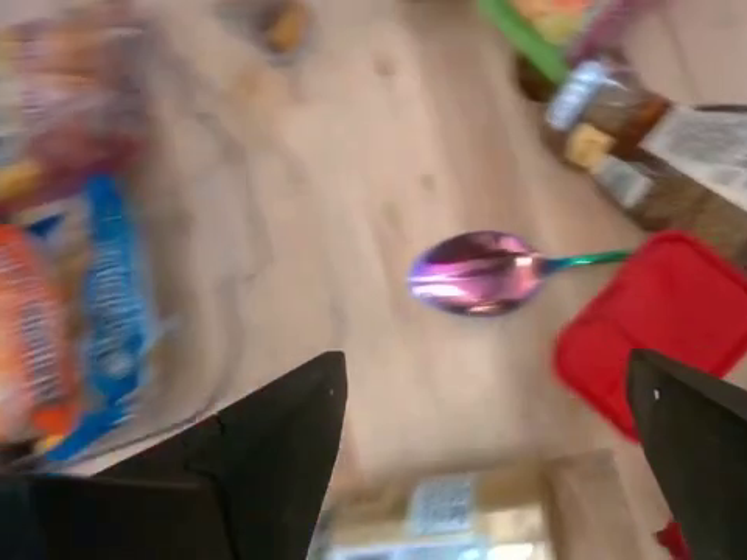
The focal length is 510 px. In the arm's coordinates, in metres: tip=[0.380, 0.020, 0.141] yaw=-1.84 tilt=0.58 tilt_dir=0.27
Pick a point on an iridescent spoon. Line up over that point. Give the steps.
Iridescent spoon: at (483, 273)
Spot straight below the gripper: (543, 366)
Error right in the image ≈ -0.035 m
Error up in the image ≈ 0.044 m
Image right, in the arm's axes = (cos(yaw), sin(yaw)) = (cos(-1.84), sin(-1.84)) = (-0.266, -0.964)
Image up, in the arm's axes = (-sin(yaw), cos(yaw)) = (0.964, -0.266)
Move = error right × image right + error up × image up = -0.035 × (-0.266, -0.964) + 0.044 × (0.964, -0.266) = (0.052, 0.022) m
New position = tip + move = (0.380, 0.020) + (0.052, 0.022) = (0.432, 0.042) m
Distance to move = √(0.052² + 0.022²) = 0.056 m
Lined up to begin with (within 0.02 m)? 0.056 ≥ 0.02, so no
